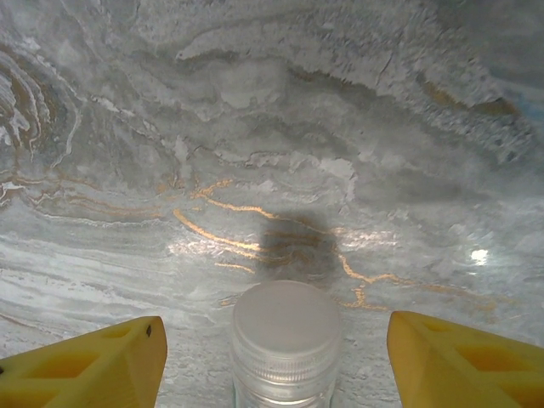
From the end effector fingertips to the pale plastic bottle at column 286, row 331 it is 2 centimeters.
